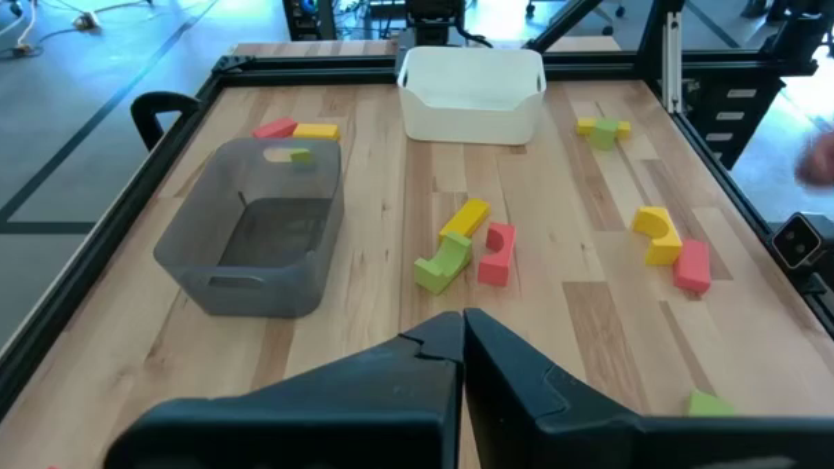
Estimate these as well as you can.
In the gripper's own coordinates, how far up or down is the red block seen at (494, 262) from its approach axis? Down: 10.4cm
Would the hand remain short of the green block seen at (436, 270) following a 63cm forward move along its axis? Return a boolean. False
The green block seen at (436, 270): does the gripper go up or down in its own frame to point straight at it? Down
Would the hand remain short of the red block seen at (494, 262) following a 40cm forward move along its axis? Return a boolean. False
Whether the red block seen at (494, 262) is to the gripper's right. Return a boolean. True
